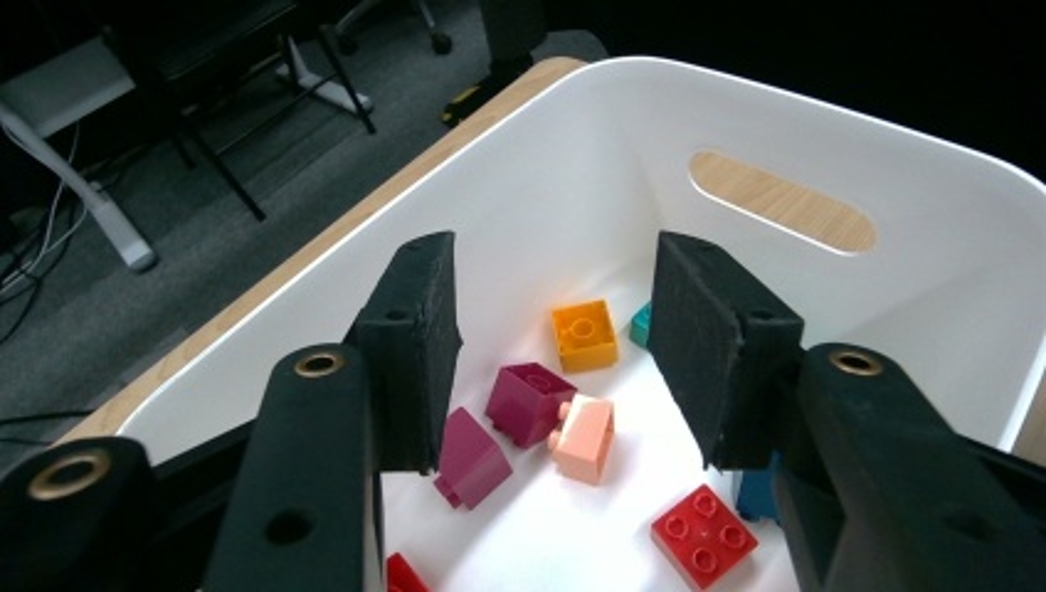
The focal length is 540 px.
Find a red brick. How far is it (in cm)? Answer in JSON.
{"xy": [704, 534], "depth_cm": 22.8}
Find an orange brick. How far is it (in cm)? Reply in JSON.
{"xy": [585, 334], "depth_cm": 30.1}
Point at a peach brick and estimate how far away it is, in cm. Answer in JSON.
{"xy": [585, 437], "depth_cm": 24.8}
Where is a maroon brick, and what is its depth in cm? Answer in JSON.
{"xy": [529, 403], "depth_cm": 26.7}
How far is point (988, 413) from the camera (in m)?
0.137
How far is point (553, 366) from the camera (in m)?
0.306
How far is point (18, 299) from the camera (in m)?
1.477
